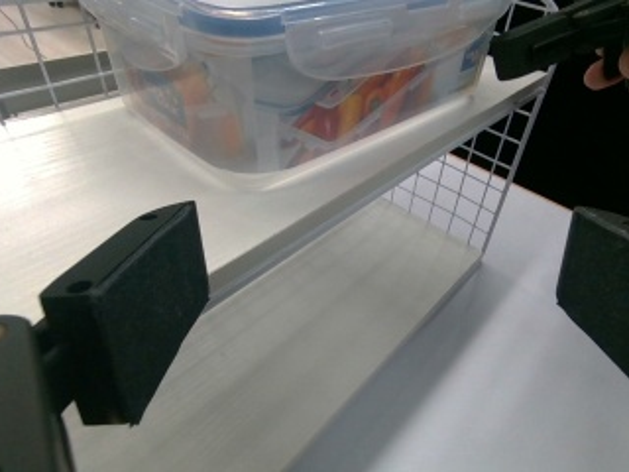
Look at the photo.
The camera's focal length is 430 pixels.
distance from the spot at pixel [228, 42] to the spot at pixel [297, 390]?
A) 13cm
B) 25cm
B)
Depth comparison between the container at pixel [282, 89] and the spot at pixel [604, 38]: which is farther?
A) the container at pixel [282, 89]
B) the spot at pixel [604, 38]
B)
Quick check: how far is the spot at pixel [400, 244] from the container at pixel [282, 89]?
A) 15cm
B) 30cm
B)
Estimate the camera's range to the spot at pixel [228, 42].
A) 34cm
B) 14cm
C) 21cm
D) 9cm
B)
